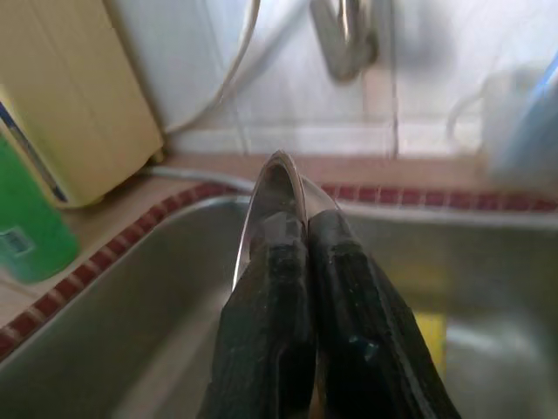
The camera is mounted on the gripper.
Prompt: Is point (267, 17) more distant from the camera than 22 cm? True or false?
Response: true

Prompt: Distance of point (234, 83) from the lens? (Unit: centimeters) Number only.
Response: 40.4

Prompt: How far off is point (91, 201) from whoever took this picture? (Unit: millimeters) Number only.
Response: 386

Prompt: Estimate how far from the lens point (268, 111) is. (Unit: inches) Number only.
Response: 16.0

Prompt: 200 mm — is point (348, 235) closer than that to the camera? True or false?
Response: true

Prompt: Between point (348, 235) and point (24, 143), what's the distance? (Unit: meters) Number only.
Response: 0.358

